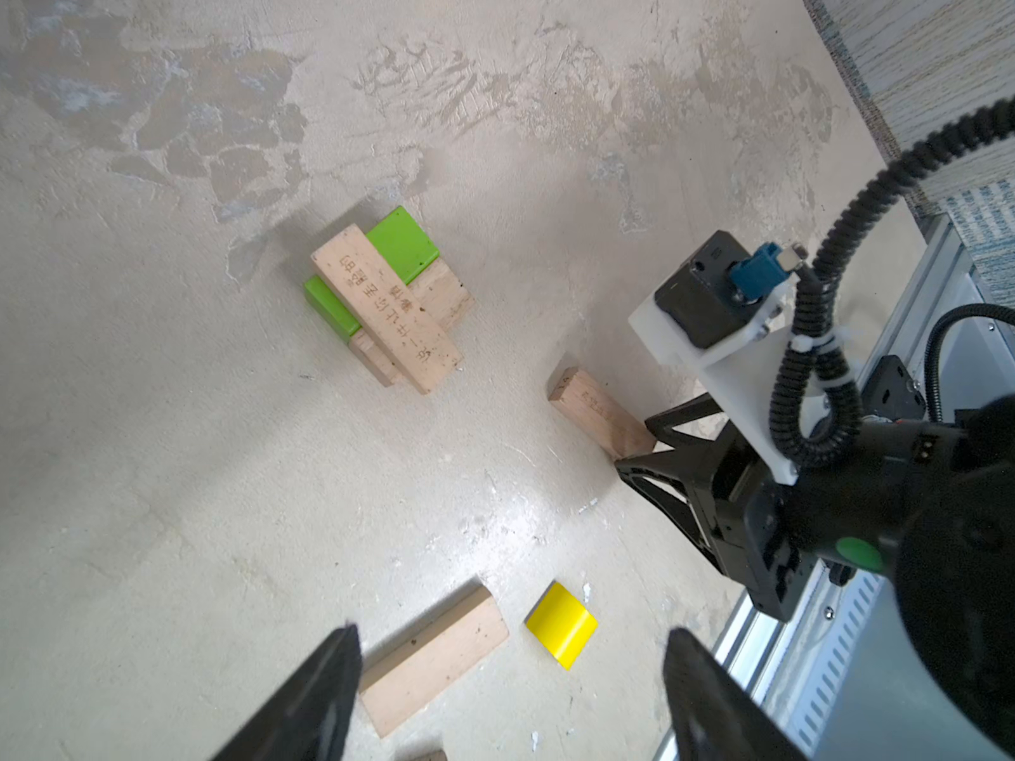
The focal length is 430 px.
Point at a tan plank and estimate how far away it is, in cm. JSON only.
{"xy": [412, 675], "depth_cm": 21.1}
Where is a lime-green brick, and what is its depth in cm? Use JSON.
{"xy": [399, 239], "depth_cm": 21.1}
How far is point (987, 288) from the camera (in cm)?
50.8
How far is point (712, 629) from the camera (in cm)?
30.4
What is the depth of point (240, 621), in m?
0.198
